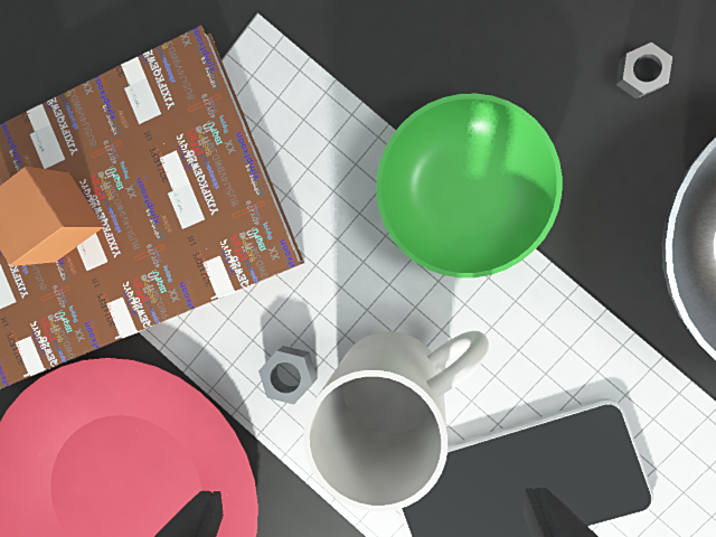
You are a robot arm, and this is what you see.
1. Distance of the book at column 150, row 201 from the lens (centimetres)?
Close to 38 cm.
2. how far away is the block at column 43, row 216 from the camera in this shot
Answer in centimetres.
34 cm, roughly.
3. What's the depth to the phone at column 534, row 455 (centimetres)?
Roughly 37 cm.
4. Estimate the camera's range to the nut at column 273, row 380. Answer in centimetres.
It's roughly 38 cm from the lens.
